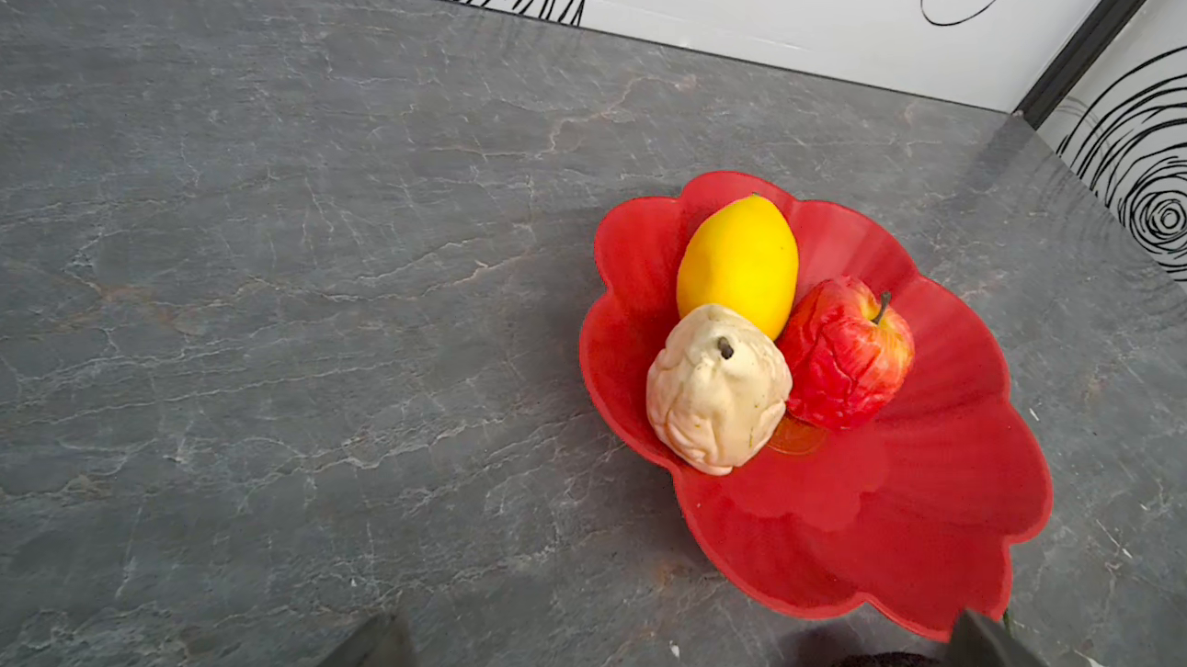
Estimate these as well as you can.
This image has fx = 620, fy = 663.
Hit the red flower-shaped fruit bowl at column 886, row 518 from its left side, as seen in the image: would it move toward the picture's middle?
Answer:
no
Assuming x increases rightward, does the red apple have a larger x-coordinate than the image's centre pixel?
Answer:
yes
